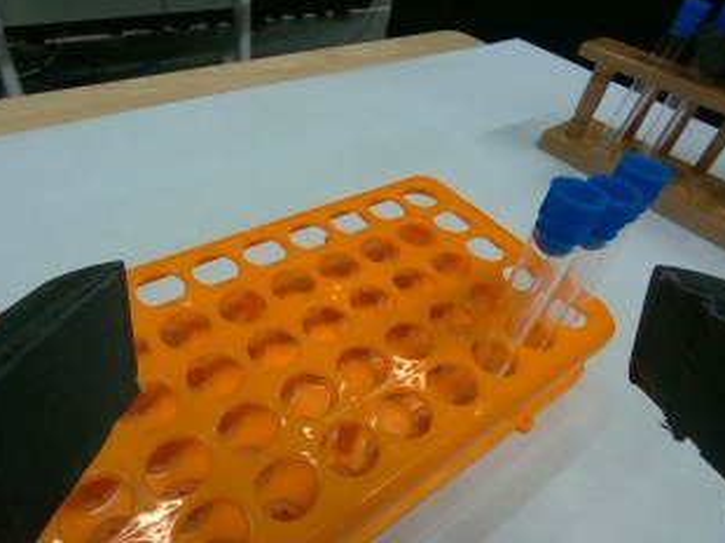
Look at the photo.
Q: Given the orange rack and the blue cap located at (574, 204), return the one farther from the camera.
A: the orange rack
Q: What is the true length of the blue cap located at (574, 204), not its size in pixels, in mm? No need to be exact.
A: 22 mm
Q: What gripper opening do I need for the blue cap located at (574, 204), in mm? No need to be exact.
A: 14 mm
